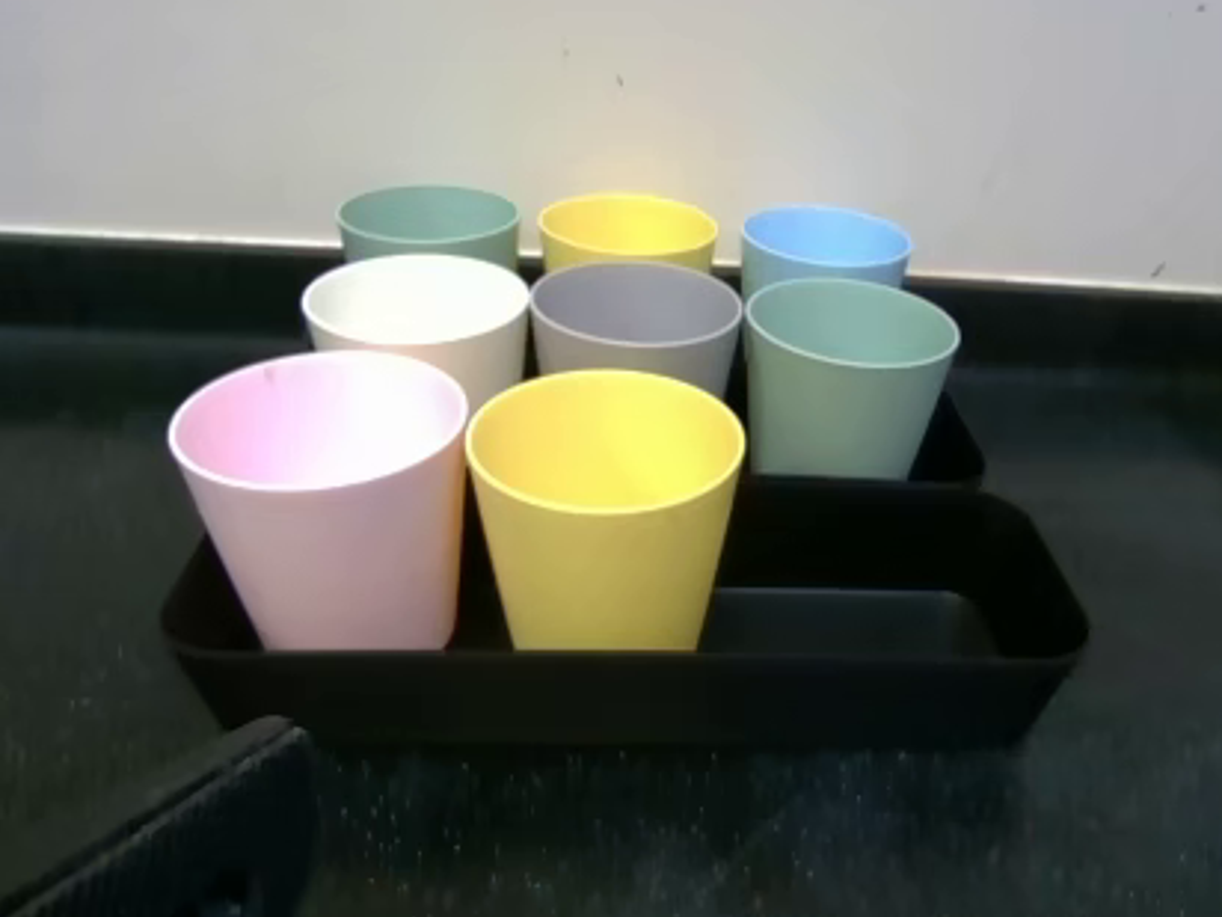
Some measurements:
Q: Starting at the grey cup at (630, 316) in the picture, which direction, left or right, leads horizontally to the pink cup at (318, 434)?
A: left
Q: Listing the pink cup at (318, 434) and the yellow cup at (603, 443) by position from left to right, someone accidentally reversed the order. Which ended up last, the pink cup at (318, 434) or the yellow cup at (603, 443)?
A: the pink cup
